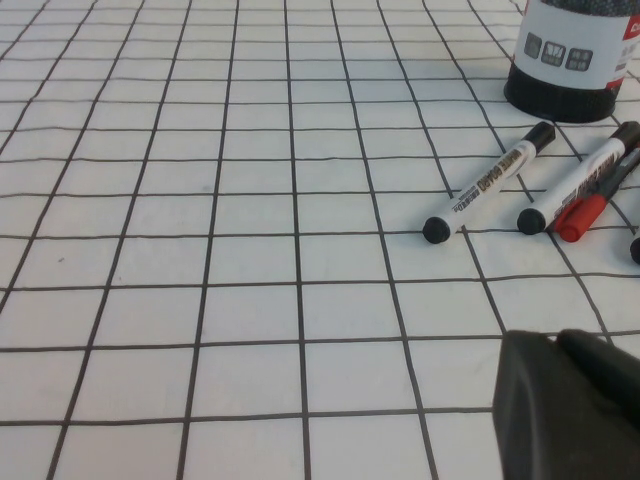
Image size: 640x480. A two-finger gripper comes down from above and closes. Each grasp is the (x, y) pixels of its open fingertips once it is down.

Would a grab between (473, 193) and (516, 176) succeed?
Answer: No

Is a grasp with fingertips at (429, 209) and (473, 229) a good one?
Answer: No

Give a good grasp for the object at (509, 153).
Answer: [[469, 174], [522, 195]]

